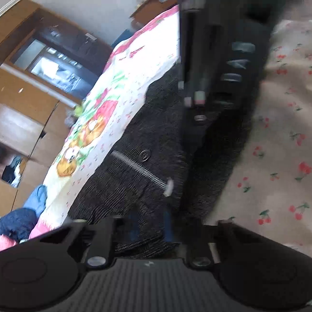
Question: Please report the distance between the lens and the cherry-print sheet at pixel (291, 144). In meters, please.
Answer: About 0.113 m

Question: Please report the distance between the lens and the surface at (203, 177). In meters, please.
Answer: About 0.161 m

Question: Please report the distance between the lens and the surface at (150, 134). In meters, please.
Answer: About 0.226 m

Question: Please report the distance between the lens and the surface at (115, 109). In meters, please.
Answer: About 0.522 m

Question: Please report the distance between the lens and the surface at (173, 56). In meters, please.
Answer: About 0.351 m

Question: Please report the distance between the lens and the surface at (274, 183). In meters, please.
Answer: About 0.114 m

